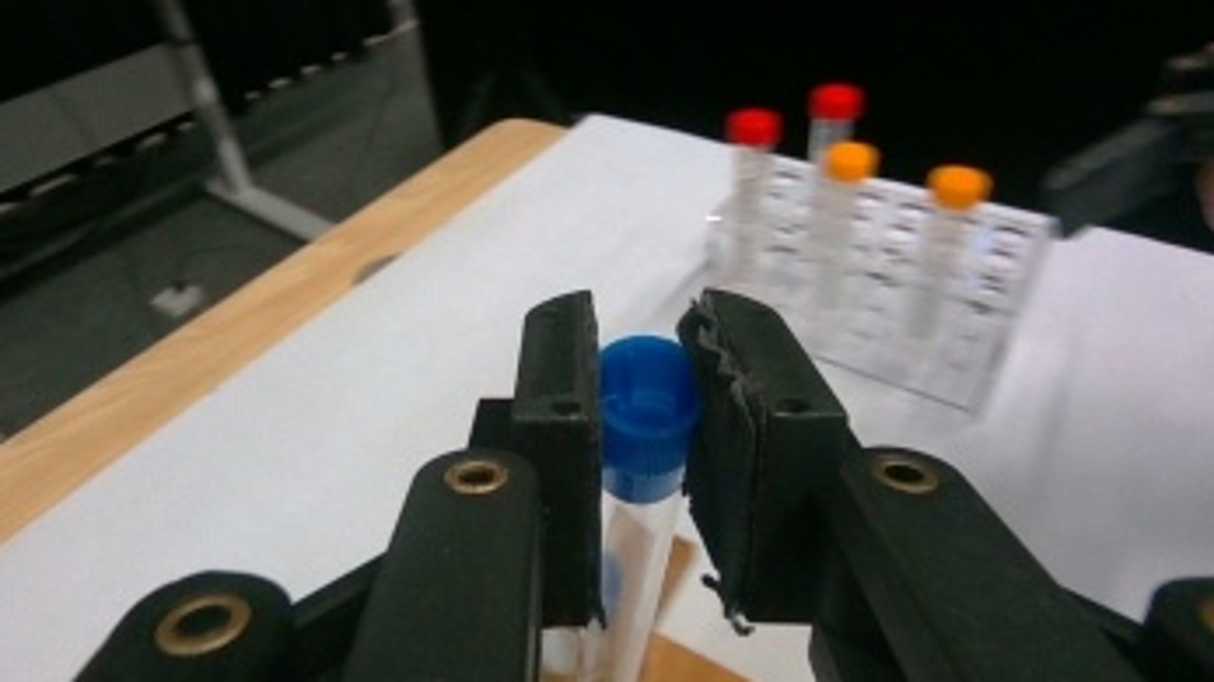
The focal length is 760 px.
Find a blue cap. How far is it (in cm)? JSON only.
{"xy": [648, 389], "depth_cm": 9.3}
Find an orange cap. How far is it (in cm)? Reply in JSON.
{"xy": [956, 183], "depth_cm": 32.6}
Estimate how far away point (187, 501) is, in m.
0.37
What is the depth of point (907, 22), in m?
0.94
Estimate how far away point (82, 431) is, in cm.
44.2
